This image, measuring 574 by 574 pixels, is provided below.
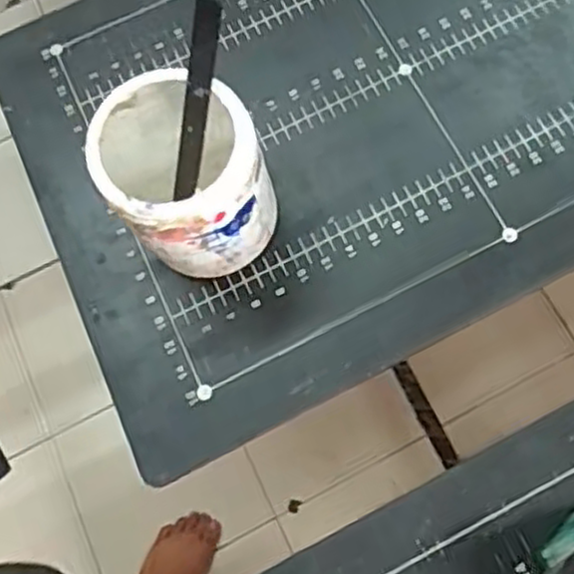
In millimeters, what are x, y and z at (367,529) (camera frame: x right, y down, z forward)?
(54, 159, 517)

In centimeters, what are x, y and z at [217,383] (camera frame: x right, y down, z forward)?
(-4.9, 6.7, 55.1)

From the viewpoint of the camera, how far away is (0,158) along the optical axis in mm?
1696

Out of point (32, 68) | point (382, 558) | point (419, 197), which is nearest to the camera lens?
point (382, 558)

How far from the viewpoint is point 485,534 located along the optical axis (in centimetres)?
50.7

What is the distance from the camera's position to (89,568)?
1429 millimetres

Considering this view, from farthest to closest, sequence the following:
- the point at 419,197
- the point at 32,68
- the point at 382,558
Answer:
the point at 32,68, the point at 419,197, the point at 382,558

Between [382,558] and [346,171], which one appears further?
[346,171]

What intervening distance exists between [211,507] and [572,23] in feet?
3.620

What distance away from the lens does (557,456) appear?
513 millimetres

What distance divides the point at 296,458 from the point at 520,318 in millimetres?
469

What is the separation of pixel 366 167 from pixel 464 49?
0.136m

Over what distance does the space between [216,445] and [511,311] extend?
89.1cm

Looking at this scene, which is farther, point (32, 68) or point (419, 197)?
point (32, 68)

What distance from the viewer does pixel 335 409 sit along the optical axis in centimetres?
133.3

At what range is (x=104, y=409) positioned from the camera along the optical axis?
58.38 inches

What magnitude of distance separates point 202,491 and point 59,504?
0.264m

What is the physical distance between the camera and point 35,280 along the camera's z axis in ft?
5.147

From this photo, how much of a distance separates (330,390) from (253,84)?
0.832ft

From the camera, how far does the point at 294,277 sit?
22.10 inches

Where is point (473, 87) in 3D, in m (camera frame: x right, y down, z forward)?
(0.152, -0.163, 0.587)

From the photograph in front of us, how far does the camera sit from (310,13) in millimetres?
621
